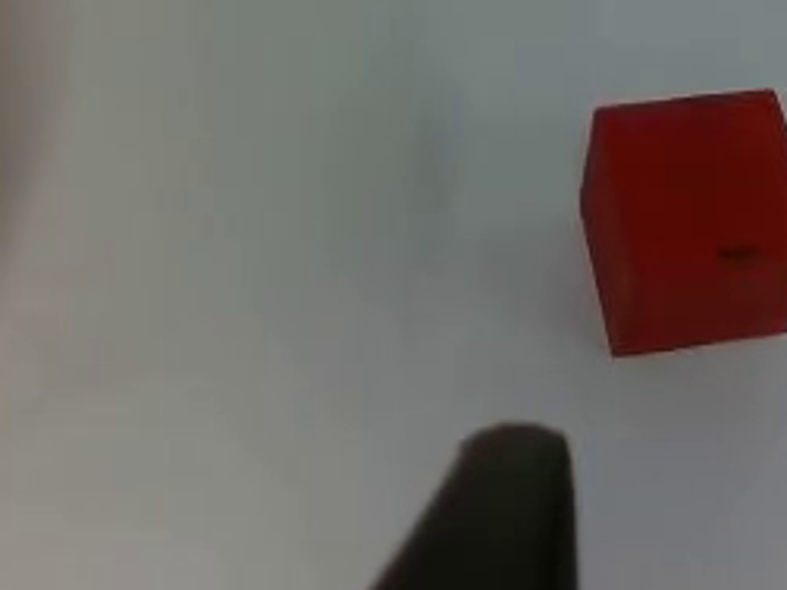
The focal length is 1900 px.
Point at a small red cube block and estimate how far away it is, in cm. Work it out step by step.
Location: (697, 208)
Edge pixels: (681, 99), (715, 339)
Size in pixels = √((715 − 681)² + (339 − 99)²) = 242 px
Actual size ≈ 6.4 cm
Distance from the camera = focal length × actual size ÷ size in pixels = 1900 × 6.4 ÷ 242 = 50.2 cm
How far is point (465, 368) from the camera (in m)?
0.50
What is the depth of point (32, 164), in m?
0.52
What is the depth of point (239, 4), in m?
0.56
